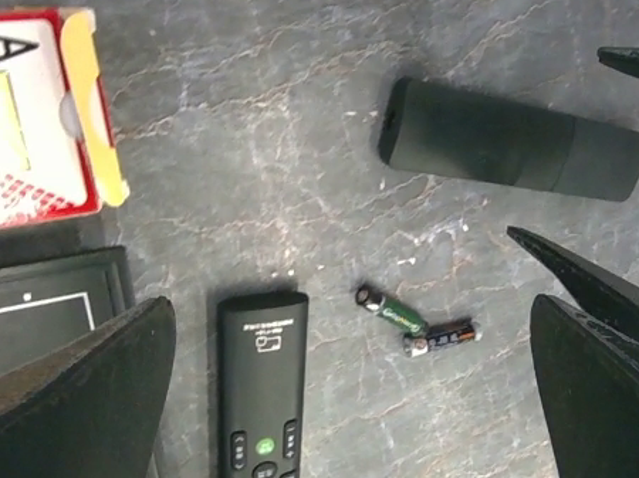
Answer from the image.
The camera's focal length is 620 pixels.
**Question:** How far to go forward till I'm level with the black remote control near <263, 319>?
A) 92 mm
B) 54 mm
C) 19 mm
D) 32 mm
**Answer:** B) 54 mm

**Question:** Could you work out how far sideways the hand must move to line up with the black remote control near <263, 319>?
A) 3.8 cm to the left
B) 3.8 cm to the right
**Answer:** A) 3.8 cm to the left

